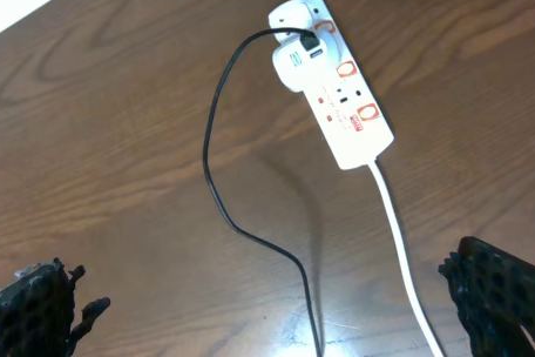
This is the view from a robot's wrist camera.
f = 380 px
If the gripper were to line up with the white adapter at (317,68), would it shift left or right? right
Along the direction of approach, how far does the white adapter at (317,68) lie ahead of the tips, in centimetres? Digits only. 32.5
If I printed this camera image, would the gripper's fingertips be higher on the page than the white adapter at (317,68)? no
